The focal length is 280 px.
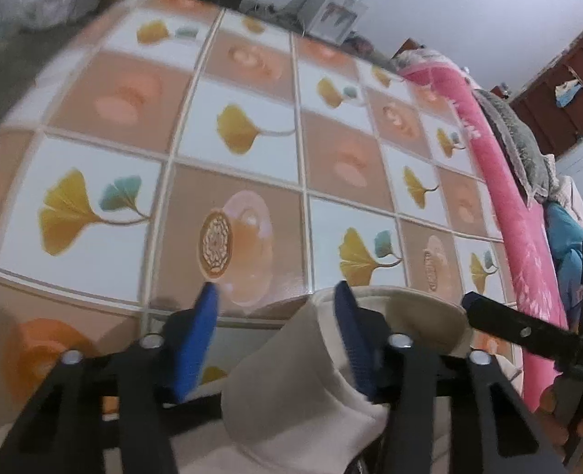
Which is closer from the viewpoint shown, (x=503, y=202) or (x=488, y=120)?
(x=503, y=202)

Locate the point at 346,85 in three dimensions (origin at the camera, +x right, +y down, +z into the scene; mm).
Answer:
(67, -179, 298)

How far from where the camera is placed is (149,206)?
0.145m

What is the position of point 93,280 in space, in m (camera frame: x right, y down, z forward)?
(-0.100, 0.024, 0.116)

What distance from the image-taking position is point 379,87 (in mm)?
332

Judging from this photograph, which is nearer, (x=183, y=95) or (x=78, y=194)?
(x=78, y=194)

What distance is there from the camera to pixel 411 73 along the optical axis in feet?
1.604

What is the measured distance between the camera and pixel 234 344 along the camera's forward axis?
0.142 metres

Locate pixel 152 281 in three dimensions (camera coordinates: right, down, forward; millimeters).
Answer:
(-72, 24, 133)

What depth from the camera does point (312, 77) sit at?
273 mm

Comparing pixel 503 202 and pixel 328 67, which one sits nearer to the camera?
pixel 328 67

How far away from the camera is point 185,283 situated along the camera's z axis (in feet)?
0.464

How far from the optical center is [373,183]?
245 mm

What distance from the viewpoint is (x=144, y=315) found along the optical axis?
125mm

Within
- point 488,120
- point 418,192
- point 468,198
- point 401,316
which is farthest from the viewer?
point 488,120

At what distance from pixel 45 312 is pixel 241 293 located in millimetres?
110

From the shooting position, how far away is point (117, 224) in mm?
132

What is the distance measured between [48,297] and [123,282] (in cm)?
4.4

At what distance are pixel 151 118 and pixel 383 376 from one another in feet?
0.635

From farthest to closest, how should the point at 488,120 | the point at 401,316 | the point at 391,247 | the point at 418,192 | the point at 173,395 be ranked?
the point at 488,120 > the point at 418,192 > the point at 391,247 > the point at 401,316 > the point at 173,395

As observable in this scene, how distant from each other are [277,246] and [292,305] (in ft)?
0.123

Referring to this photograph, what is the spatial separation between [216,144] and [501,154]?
0.513 m

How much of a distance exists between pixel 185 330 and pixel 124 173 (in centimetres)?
11.0
